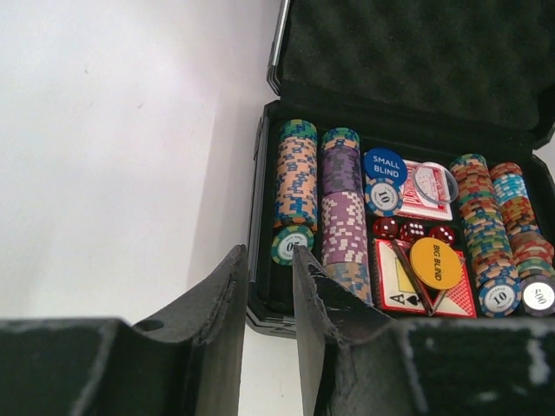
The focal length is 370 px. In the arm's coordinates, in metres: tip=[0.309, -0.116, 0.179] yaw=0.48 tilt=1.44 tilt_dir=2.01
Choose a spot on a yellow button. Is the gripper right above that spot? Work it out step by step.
Yellow button: at (433, 258)
Going straight down, the gripper lands at: (220, 344)
Gap right in the picture: about 0.176 m
Gap up in the picture: about 0.070 m
Picture right, in the arm's axes = (cos(yaw), sin(yaw)) = (cos(0.48), sin(0.48)) = (0.887, 0.462)
Picture up, in the arm's axes = (-sin(yaw), cos(yaw)) = (-0.462, 0.887)
Move = gap right * picture right + gap up * picture up = 0.176 * (0.887, 0.462) + 0.070 * (-0.462, 0.887) = (0.124, 0.143) m
Goal = tip + move = (0.309, -0.116) + (0.124, 0.143) = (0.433, 0.027) m
Distance to move = sqrt(0.124^2 + 0.143^2) = 0.189 m
Lined up (within 0.02 m)? 0.189 >= 0.02, so no
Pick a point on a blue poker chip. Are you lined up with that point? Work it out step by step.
Blue poker chip: at (383, 161)
Going straight down, the gripper lands at: (220, 344)
Gap right in the picture: about 0.151 m
Gap up in the picture: about 0.179 m
Picture right, in the arm's axes = (cos(yaw), sin(yaw)) = (cos(0.48), sin(0.48)) = (0.887, 0.462)
Picture up, in the arm's axes = (-sin(yaw), cos(yaw)) = (-0.462, 0.887)
Move = gap right * picture right + gap up * picture up = 0.151 * (0.887, 0.462) + 0.179 * (-0.462, 0.887) = (0.051, 0.229) m
Goal = tip + move = (0.309, -0.116) + (0.051, 0.229) = (0.360, 0.113) m
Distance to move = sqrt(0.051^2 + 0.229^2) = 0.235 m
Lined up (within 0.02 m)? 0.235 >= 0.02, so no
